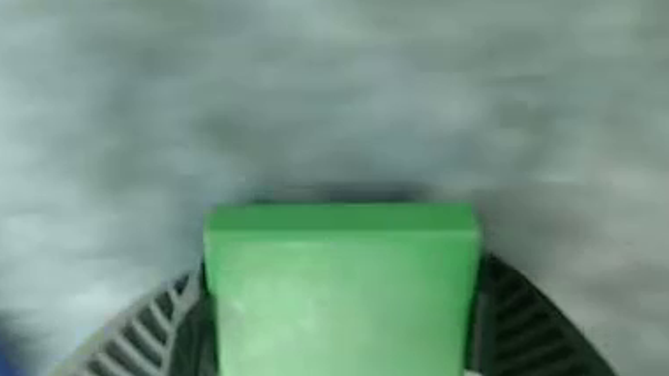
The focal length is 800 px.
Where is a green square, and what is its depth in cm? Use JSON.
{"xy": [343, 299], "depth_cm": 10.9}
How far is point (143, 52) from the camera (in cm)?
10.0
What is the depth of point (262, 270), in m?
0.107
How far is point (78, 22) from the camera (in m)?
0.098
